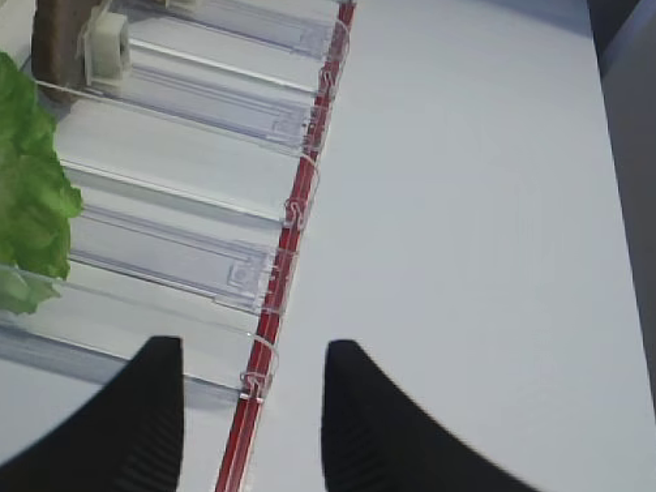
[request] What is the two-direction offset between the gripper axis and the meat patty?
[reply] 9.9 cm left and 5.3 cm up, roughly.
[request] How far does the red strip sit to either side of the jaws?
[reply] Roughly 1.8 cm right for the red strip.
[request] What's the approach distance from the fingertips to the red strip?
[reply] That'd be 22.7 cm.
[request] what's the forward distance to the meat patty from the fingertips along the gripper's axis
[reply] Roughly 24.4 cm.
